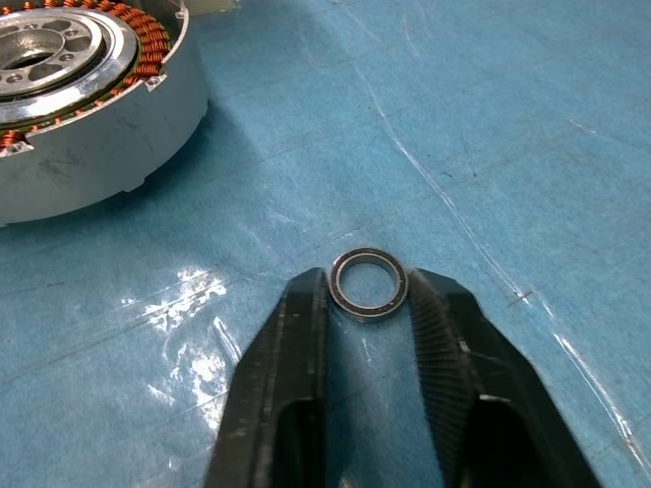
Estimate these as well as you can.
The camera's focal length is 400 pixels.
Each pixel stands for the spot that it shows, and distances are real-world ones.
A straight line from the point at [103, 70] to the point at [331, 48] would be 0.096m long.
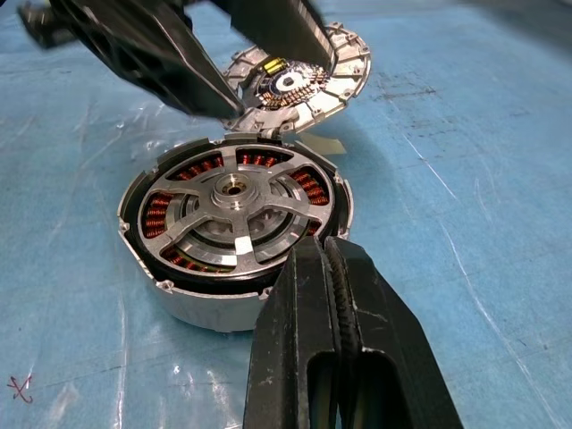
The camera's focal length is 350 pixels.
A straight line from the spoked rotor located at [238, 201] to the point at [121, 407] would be 0.083m long.
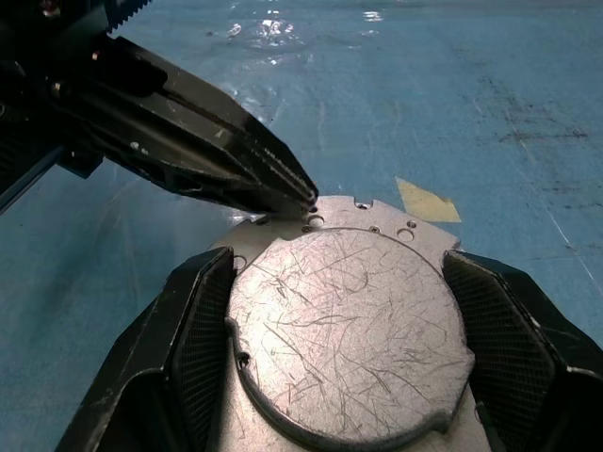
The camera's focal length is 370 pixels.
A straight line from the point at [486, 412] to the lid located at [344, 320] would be 0.033m long.
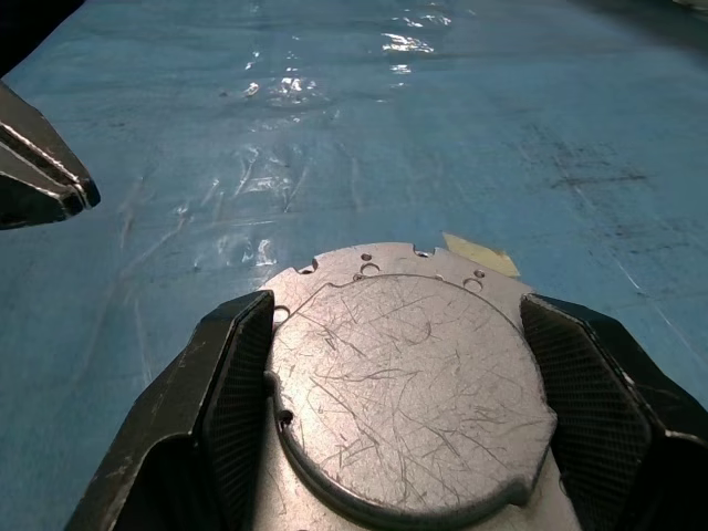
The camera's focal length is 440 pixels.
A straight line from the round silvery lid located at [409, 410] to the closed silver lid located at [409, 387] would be 0.005m long.
